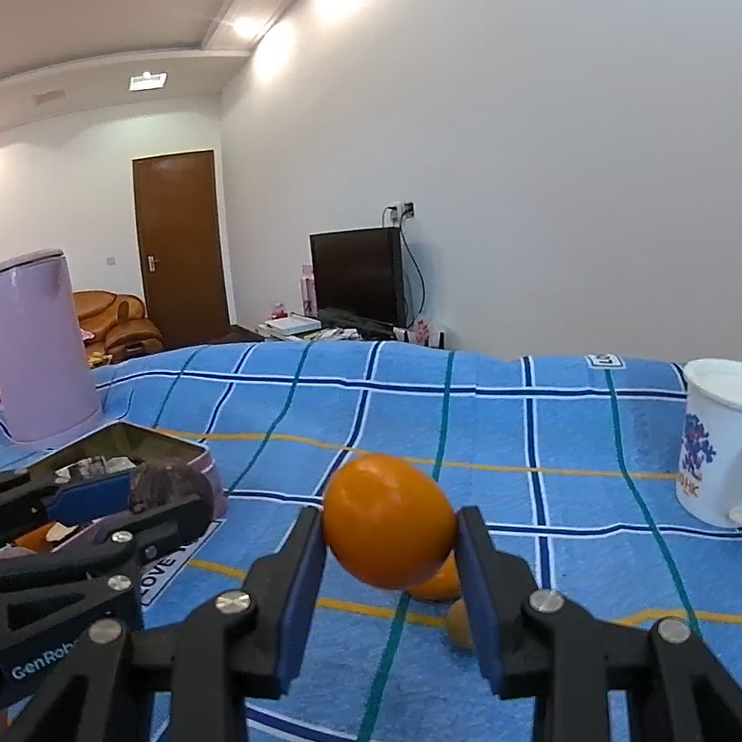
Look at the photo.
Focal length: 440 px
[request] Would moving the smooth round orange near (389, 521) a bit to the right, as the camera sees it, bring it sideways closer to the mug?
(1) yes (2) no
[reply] 1
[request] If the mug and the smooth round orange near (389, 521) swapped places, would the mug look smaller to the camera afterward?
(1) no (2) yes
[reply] 1
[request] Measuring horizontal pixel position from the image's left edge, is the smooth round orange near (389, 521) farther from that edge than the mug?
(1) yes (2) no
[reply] 2
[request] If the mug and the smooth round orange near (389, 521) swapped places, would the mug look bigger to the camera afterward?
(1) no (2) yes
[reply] 2
